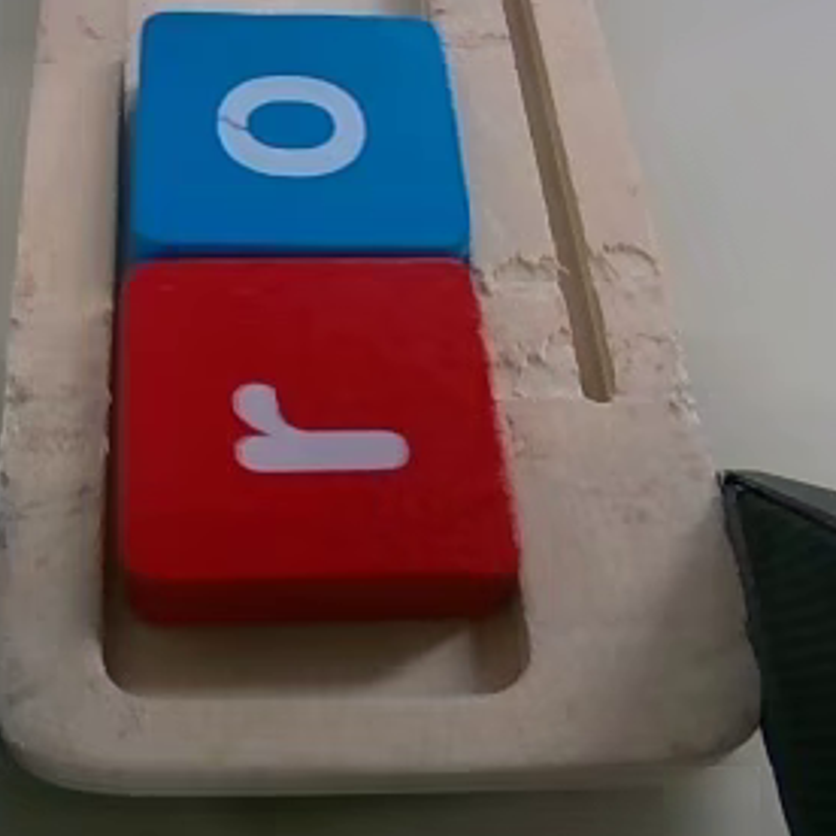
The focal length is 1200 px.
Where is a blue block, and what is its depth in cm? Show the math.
Pixel: (292, 131)
Endpoints: (134, 137), (455, 137)
Apparent size = 455 - 134 = 321 px
Real size ≈ 3.0 cm
Depth = focal length · real size / apparent size = 1200 · 3.0 / 321 = 11.2 cm
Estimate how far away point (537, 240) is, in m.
0.114
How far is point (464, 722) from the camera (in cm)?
8.7
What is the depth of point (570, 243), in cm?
11.4
